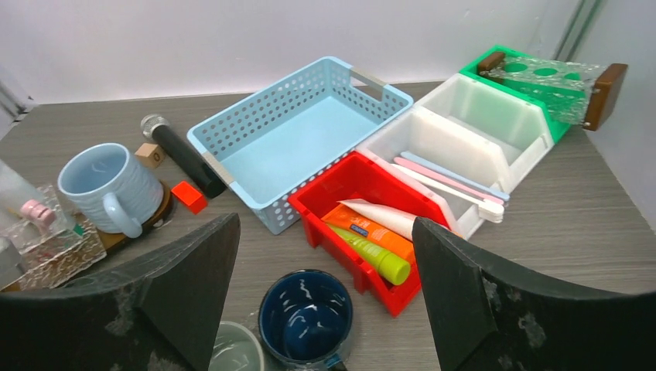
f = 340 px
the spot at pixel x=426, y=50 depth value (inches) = 26
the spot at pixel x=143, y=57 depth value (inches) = 27
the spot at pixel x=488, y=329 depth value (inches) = 3
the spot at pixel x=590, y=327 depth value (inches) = 2
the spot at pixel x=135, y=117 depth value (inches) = 27
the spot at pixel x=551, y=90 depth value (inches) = 19
